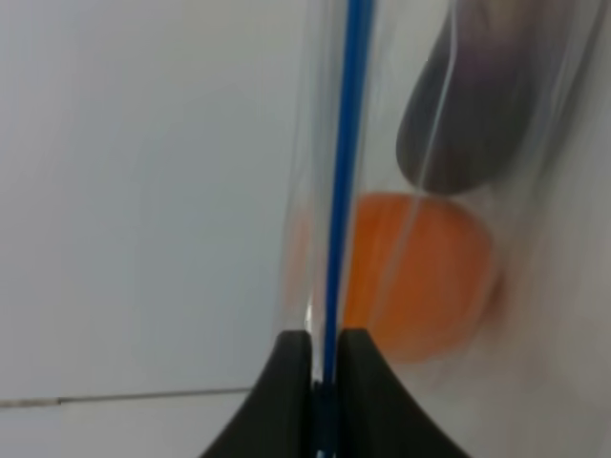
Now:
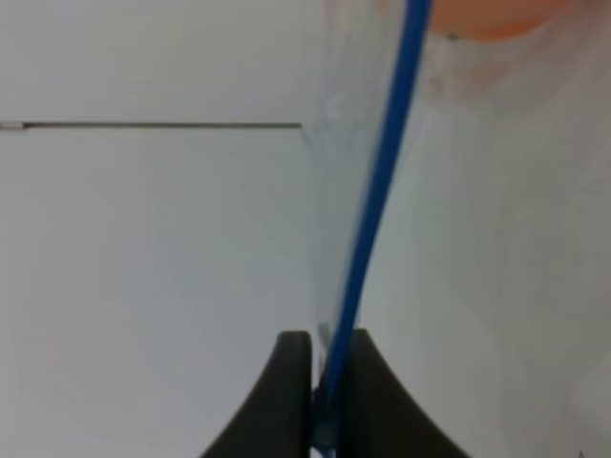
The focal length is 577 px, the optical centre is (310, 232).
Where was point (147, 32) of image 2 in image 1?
[162, 317]
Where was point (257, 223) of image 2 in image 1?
out of view
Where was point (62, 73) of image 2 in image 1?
[86, 351]
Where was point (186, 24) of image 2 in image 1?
[196, 310]
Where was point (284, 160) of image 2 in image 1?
hidden
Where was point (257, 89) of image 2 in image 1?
[251, 360]
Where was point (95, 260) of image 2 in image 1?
out of view
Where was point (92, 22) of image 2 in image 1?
[117, 310]
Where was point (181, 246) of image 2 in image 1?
out of view
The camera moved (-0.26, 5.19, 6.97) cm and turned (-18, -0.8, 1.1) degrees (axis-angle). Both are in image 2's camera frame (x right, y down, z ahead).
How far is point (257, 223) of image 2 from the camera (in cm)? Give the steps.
In image 1: out of view, so can't triangulate
Depth ≈ 43.5 cm
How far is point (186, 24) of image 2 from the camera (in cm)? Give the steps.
In image 1: (196, 310)
Lens distortion: small
Without the rotation = (196, 310) rotated by (18, 0.8, -1.1) degrees = (203, 129)
Disparity in y = 129 − 24 = 105 px
Pixels from centre = 129 − 232 = -103 px
Depth = (focal length × move down − pixels from centre × move ahead) ÷ disparity = (577 × 5.19 − (-103) × 6.97) ÷ 105 = (2994.63 − (-717.91)) ÷ 105 = 3712.54 ÷ 105 = 35.4 cm
